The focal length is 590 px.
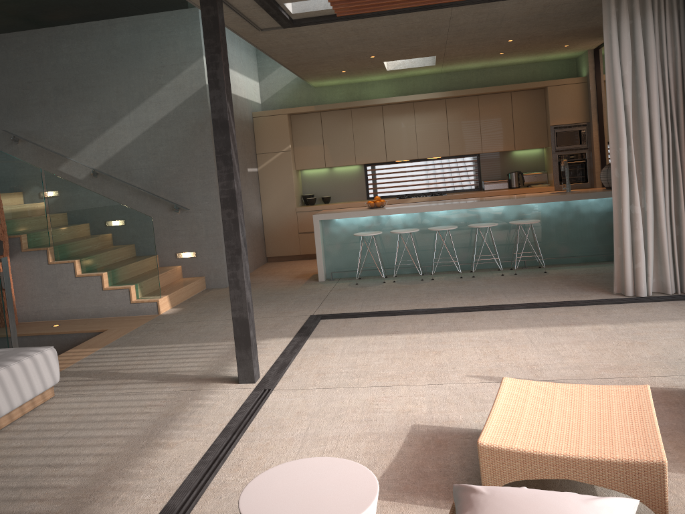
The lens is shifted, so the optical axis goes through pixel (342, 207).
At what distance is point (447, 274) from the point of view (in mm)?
7599

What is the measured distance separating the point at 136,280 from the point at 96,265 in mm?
522

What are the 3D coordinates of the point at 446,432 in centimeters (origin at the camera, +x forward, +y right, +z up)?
(321, 57, -122)

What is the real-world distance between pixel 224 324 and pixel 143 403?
2.03 m

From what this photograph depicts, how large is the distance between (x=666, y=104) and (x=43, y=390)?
5.75 meters

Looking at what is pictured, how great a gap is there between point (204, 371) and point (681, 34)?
5155mm

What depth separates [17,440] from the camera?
358 cm

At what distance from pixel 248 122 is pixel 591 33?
527cm

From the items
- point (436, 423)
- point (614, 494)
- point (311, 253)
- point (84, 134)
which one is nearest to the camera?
point (614, 494)

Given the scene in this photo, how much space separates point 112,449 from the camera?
3327 mm

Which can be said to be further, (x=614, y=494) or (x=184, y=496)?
(x=184, y=496)

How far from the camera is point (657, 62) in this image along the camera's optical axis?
5517mm

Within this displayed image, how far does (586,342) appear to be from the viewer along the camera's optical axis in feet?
14.8

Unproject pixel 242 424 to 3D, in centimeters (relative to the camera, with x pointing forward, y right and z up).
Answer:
(350, -59, -128)

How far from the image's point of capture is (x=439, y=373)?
4.11 m

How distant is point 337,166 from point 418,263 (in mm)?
2853

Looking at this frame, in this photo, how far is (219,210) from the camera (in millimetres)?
8062

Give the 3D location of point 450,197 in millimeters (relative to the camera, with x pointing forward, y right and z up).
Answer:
(9605, 1755, 167)

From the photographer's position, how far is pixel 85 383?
14.8 ft

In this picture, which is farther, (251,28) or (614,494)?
(251,28)

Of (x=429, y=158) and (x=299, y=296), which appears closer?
(x=299, y=296)

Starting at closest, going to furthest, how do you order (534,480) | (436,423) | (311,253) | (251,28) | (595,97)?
1. (534,480)
2. (436,423)
3. (251,28)
4. (595,97)
5. (311,253)

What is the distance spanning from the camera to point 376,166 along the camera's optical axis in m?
10.5
